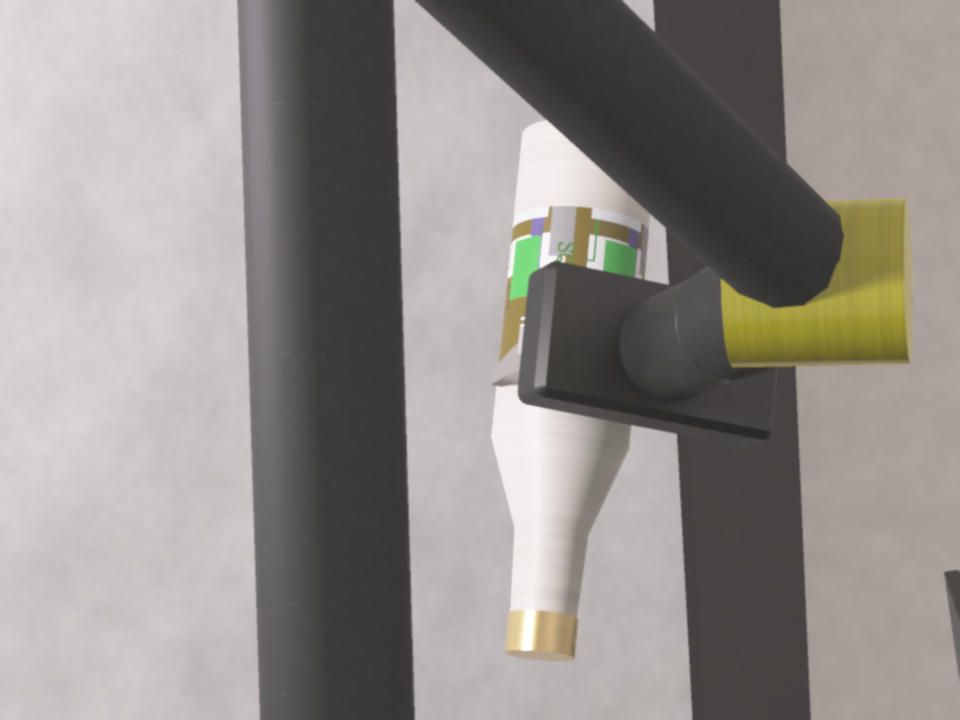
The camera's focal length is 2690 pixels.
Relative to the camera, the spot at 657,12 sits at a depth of 3.2 meters.
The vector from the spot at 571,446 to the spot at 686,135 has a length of 0.3 meters.
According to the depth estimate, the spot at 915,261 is 3.4 meters from the camera.
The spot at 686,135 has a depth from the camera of 0.9 meters.
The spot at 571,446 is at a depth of 1.1 meters.
